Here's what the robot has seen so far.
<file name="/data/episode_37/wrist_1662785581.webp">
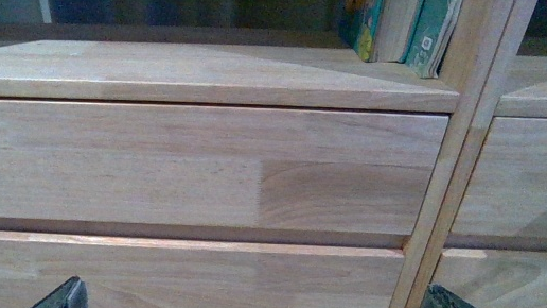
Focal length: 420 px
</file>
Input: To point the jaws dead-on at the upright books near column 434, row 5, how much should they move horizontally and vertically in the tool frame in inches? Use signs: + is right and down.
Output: 7.8, -1.4
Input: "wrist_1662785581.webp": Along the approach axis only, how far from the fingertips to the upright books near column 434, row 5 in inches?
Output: 14.1
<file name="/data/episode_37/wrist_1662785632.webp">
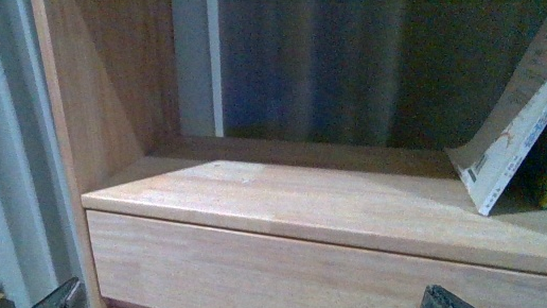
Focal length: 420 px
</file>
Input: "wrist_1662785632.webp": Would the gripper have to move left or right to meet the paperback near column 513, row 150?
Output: right
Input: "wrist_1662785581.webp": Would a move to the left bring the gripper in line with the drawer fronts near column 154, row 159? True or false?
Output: True.
